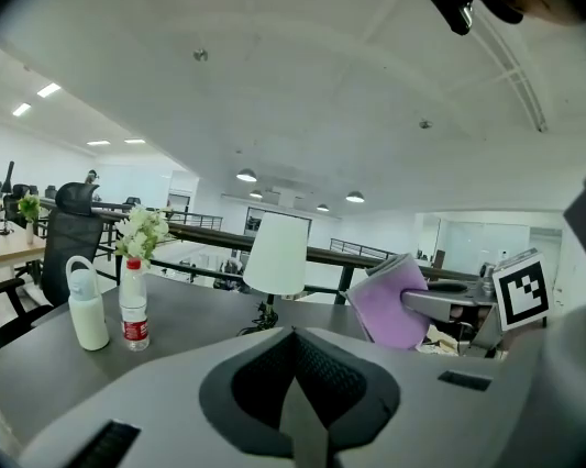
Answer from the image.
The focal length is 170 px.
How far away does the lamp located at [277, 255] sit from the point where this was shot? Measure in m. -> 0.353
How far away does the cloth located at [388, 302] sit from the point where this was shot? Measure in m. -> 0.214
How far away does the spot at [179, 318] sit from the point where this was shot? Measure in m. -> 0.440
